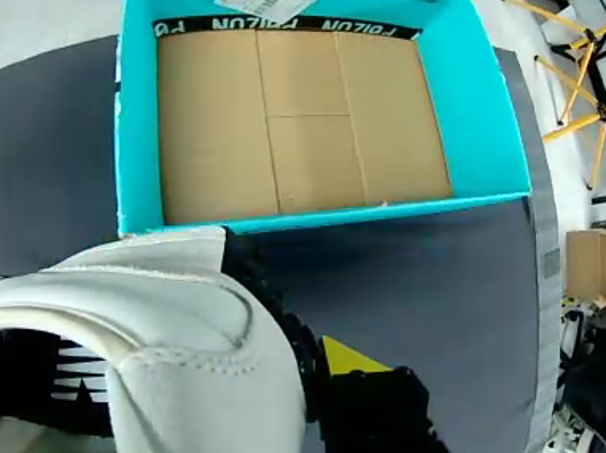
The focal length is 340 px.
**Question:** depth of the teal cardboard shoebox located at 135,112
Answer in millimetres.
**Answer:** 267

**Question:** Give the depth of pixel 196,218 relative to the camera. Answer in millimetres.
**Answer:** 373

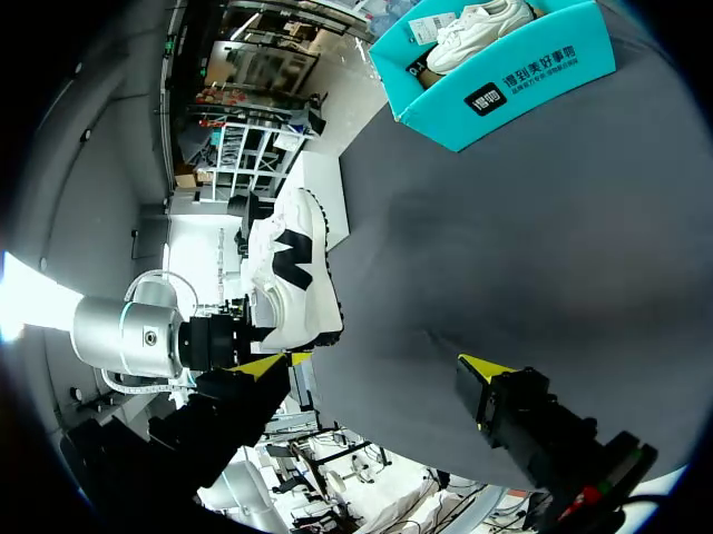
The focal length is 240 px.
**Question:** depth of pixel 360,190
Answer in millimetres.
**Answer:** 650

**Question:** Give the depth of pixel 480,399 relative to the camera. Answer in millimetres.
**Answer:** 79

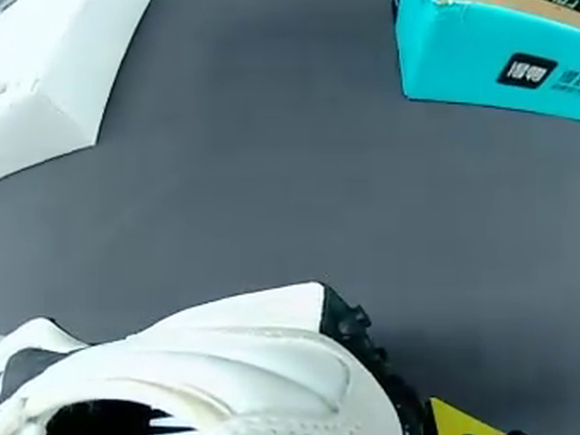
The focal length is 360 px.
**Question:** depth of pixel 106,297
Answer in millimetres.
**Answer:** 363

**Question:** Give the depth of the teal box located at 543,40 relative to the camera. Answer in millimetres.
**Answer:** 255

